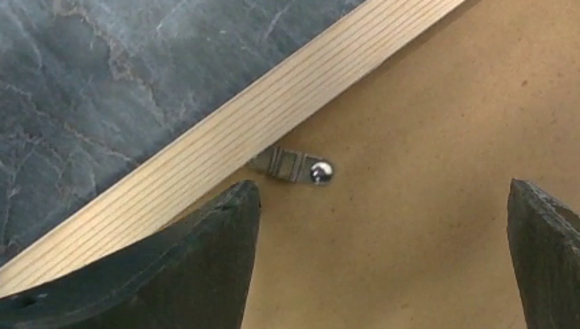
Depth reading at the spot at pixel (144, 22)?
6.7 inches
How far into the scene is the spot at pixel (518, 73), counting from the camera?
6.3 inches
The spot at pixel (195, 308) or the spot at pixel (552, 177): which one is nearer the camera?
the spot at pixel (195, 308)
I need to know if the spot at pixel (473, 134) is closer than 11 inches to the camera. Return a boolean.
true
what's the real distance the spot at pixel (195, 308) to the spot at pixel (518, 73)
4.3 inches
